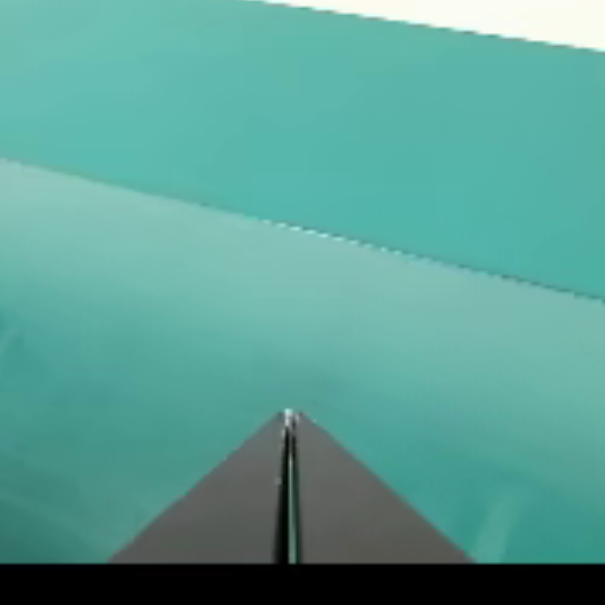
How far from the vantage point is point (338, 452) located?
143 millimetres

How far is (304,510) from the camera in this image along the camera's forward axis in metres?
0.122

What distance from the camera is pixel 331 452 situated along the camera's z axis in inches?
5.63

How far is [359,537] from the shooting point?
11.0 centimetres

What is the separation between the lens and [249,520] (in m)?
0.116

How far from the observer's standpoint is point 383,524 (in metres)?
0.114

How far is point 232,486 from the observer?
4.99 inches

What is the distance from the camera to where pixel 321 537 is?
0.378 feet
